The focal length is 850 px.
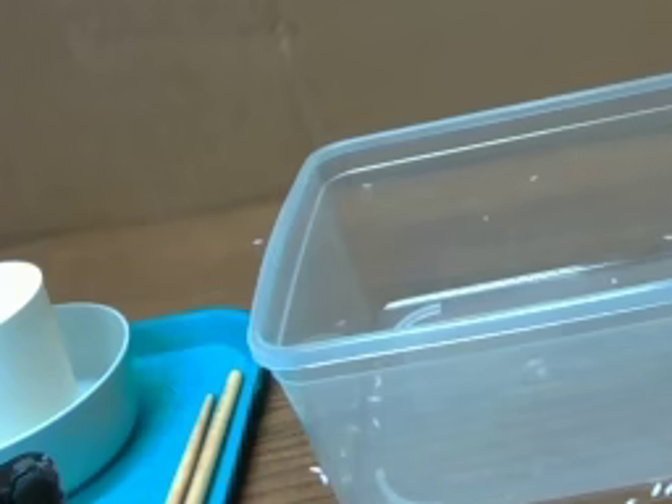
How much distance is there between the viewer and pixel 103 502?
41.2 cm

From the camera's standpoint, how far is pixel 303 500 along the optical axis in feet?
1.239

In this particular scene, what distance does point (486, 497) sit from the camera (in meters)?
0.331

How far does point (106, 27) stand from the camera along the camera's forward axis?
24.62 inches

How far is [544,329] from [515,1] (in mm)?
354

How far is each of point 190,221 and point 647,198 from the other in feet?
1.190

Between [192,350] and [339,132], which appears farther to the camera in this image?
[339,132]

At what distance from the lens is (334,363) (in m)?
0.293

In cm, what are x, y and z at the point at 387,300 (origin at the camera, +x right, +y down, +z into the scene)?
(3.0, 2.7, 47.7)

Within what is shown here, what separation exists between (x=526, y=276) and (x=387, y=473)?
17.8cm

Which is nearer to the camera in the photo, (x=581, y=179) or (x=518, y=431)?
(x=518, y=431)

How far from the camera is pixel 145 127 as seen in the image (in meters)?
0.663

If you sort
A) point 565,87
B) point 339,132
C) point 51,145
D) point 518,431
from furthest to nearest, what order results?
point 51,145 > point 339,132 > point 565,87 > point 518,431

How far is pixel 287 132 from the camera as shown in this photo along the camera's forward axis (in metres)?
0.645

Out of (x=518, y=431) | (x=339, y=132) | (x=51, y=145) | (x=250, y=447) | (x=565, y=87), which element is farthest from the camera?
(x=51, y=145)

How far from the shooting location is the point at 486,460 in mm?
318

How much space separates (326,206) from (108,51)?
0.934 feet

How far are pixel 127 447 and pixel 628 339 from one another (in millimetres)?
266

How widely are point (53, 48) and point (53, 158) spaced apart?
9.0 cm

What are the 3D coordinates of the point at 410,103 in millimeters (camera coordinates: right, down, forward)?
(56, -108, 617)

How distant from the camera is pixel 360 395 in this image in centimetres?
30.3

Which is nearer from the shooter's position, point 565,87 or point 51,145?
point 565,87

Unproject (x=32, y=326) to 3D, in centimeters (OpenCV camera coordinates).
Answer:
(-13.2, 3.2, 40.6)
